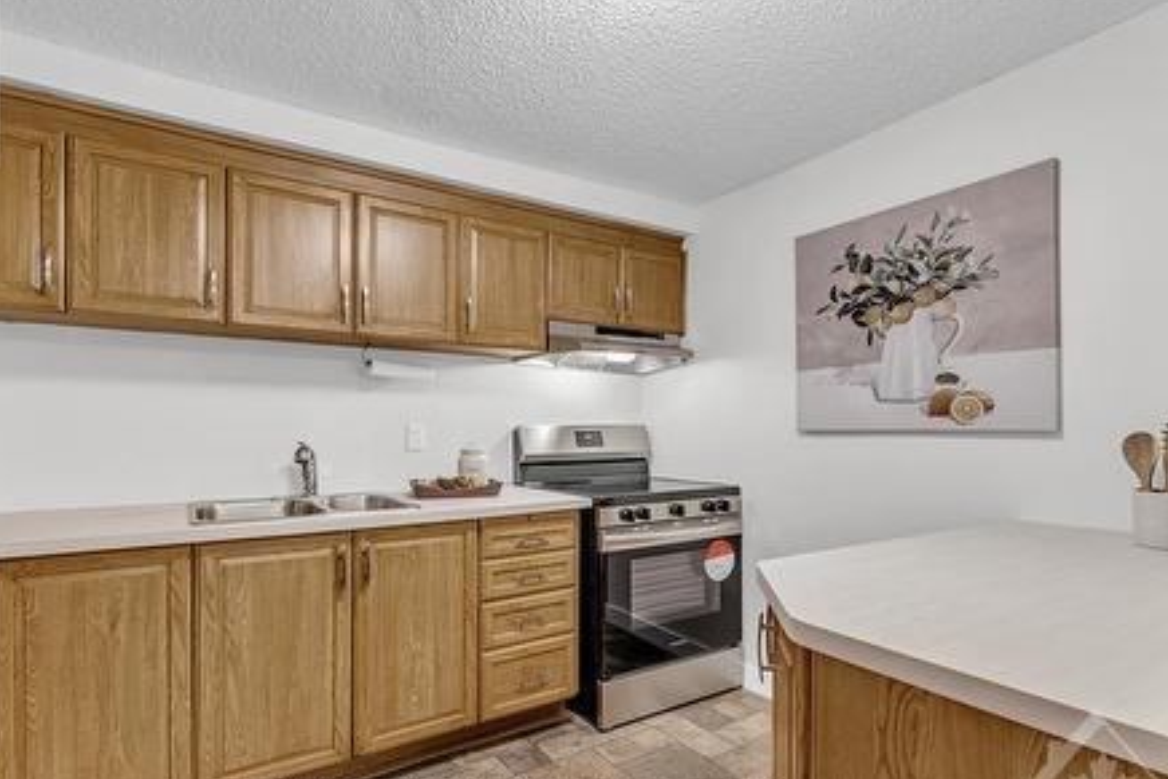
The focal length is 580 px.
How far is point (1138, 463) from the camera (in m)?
1.525
